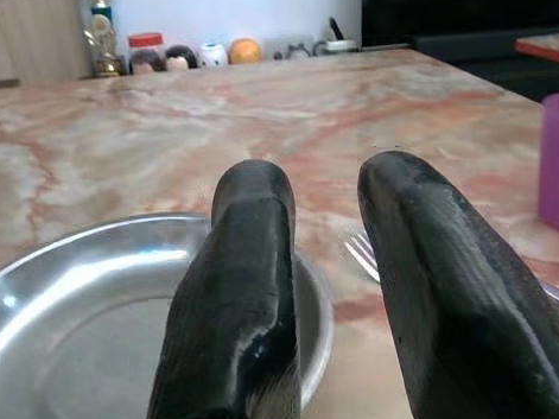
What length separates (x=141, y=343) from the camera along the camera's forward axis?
245mm

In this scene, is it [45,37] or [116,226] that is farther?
[45,37]

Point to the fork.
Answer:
[370,256]

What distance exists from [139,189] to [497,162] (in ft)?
1.045

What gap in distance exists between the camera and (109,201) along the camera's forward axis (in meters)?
0.409

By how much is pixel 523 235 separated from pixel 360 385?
0.567 ft

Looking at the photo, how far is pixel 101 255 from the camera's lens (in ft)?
0.977

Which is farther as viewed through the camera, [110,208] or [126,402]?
[110,208]

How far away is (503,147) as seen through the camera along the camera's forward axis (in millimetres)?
453

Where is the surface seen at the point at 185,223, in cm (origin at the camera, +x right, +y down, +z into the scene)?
(-5.8, 0.9, 29.9)

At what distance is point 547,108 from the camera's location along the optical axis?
0.311 metres

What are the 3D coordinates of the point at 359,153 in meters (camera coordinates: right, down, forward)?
(0.077, -0.054, 0.465)

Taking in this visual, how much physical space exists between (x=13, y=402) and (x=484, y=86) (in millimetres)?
651

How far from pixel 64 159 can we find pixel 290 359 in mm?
505

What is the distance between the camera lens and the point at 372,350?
0.762ft

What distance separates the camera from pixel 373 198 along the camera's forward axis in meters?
0.096

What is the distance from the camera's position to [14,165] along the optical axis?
1.665 ft

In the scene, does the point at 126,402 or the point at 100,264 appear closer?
the point at 126,402
